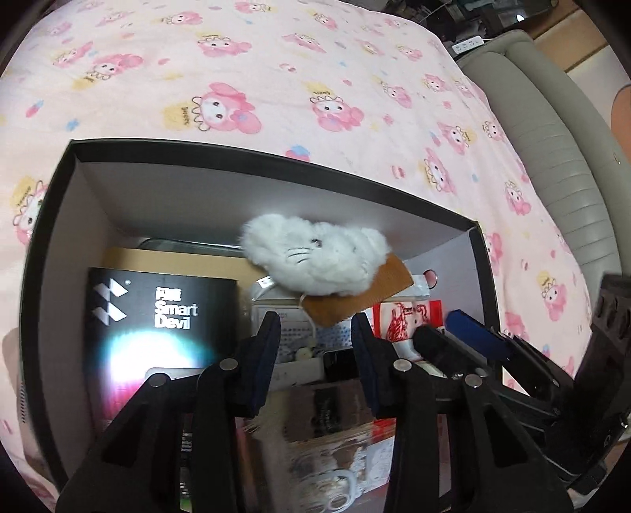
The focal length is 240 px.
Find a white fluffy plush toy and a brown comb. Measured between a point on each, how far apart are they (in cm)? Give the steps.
White fluffy plush toy: at (314, 259), depth ~ 15.0 cm
Brown comb: at (393, 276), depth ~ 18.6 cm
Difference across the image ~ 6.4 cm
Depth difference = 18.6 - 15.0 = 3.6 cm
Distance = sqrt(difference across the image**2 + depth difference**2) = sqrt(6.4**2 + 3.6**2) = 7.3 cm
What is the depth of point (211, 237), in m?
0.170
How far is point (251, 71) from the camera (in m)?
0.240
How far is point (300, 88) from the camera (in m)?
0.268
